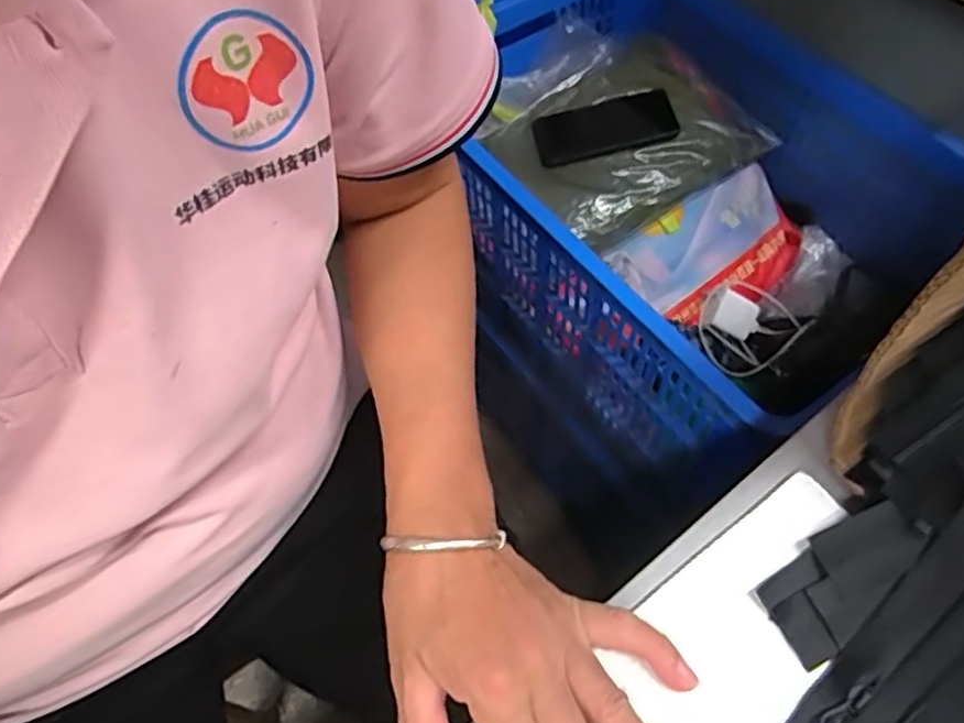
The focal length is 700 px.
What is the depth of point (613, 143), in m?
0.867
